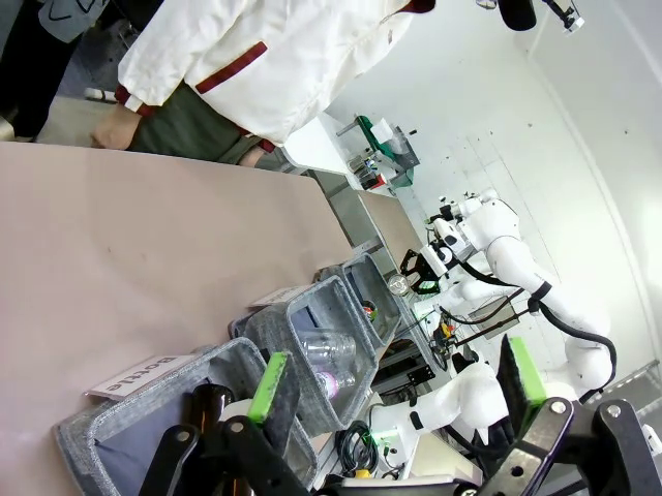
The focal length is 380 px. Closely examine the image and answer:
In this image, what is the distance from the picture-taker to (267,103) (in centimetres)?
67.4

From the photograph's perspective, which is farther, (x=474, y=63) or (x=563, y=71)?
(x=474, y=63)

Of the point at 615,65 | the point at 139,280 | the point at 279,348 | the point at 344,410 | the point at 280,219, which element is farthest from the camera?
the point at 615,65

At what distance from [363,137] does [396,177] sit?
0.58 m

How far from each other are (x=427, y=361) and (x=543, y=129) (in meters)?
2.56

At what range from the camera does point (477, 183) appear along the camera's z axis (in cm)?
339.7

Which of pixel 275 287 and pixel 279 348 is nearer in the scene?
pixel 279 348

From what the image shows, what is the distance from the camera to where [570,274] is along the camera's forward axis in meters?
3.05

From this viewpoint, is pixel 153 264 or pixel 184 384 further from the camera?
pixel 153 264

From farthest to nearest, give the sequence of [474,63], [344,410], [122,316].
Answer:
[474,63] → [344,410] → [122,316]

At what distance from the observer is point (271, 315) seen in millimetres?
543

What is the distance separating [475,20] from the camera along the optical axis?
260.2 centimetres

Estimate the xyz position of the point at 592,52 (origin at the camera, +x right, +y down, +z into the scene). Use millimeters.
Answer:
(2341, -1806, 2420)

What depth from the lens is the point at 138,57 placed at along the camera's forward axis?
511 millimetres

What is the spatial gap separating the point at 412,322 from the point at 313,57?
5.603 ft

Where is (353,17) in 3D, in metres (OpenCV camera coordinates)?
(0.041, -0.435, 0.595)

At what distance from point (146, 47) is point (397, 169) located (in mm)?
2298

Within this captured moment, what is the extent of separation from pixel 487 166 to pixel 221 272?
3318 millimetres

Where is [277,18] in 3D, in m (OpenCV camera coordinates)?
(-0.091, -0.404, 0.552)

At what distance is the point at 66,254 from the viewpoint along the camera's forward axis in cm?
37.2

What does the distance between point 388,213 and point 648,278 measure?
268.2 centimetres

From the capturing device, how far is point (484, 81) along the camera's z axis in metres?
3.27

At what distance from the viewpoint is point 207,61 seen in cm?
57.9
